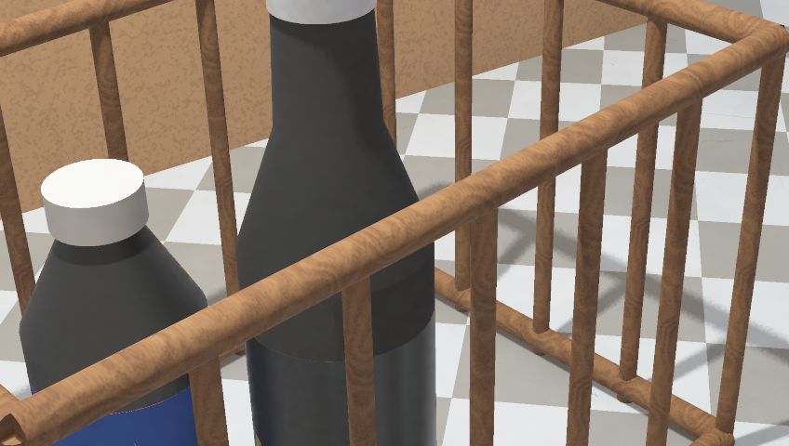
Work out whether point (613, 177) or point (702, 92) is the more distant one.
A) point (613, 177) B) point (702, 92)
A) point (613, 177)

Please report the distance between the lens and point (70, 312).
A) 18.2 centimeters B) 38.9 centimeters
B) 38.9 centimeters

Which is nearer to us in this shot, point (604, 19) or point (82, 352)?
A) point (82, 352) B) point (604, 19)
A) point (82, 352)

